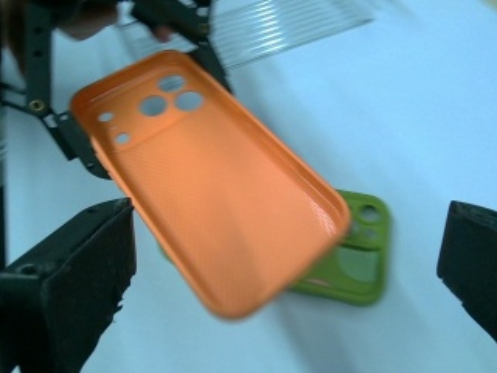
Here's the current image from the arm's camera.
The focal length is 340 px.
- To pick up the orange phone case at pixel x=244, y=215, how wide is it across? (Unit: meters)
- 0.077 m.
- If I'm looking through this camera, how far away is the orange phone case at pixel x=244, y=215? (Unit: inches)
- 6.3 in.
